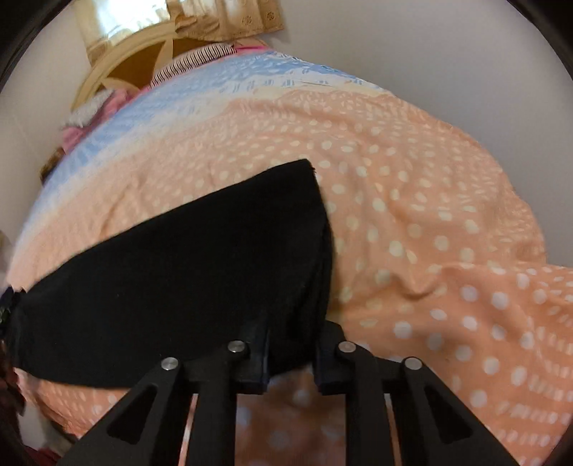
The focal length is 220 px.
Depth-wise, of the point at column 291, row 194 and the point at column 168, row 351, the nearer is the point at column 168, row 351.
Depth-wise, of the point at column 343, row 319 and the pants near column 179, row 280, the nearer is the point at column 343, row 319.
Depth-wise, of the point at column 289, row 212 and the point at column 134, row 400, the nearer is the point at column 134, row 400.
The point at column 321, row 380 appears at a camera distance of 6 cm.
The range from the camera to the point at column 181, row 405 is 5 cm.
